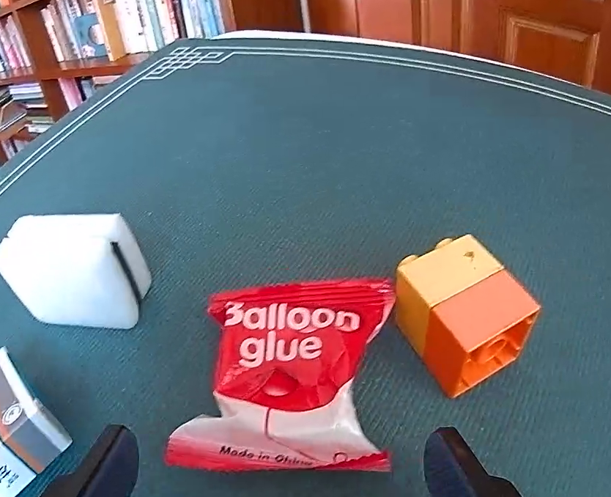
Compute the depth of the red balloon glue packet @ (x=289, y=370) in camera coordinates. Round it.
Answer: Around 13 centimetres.
